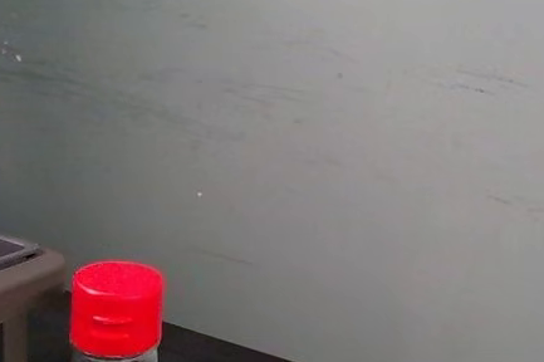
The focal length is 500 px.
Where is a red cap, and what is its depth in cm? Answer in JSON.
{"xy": [117, 294], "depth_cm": 15.4}
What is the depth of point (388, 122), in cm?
66.0
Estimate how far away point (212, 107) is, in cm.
70.9
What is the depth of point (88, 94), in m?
0.747
